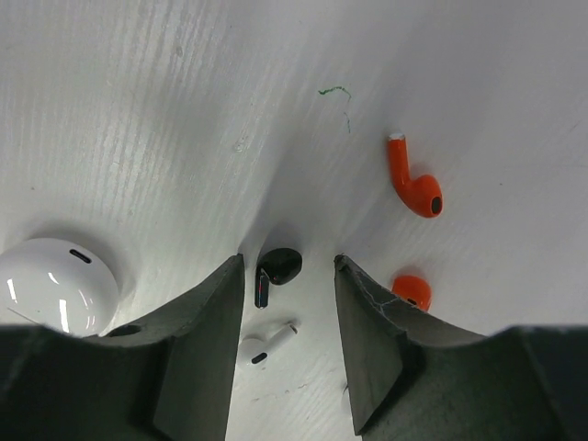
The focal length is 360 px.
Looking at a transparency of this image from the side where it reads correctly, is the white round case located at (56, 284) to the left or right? left
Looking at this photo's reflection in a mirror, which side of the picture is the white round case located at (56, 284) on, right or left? right
